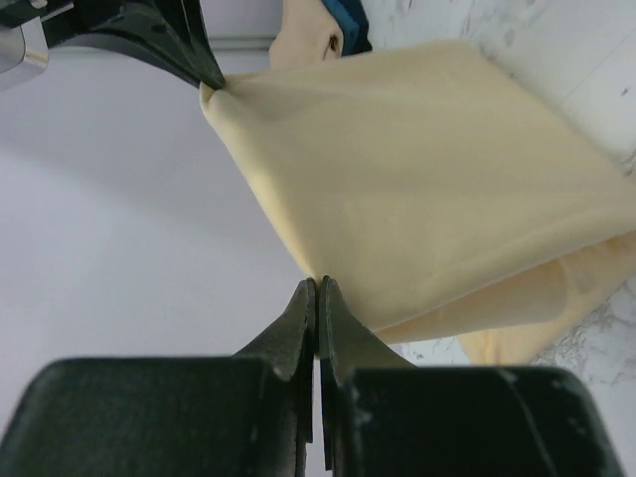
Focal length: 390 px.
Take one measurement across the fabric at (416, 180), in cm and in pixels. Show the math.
Real span ≈ 28.5 cm
Edge pixels: (291, 70), (576, 321)
Span in the image = √((576 - 291)² + (321 - 70)²) = 380 px
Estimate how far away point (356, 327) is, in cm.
9.8
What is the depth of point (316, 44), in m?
0.584
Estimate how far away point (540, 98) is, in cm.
30.7
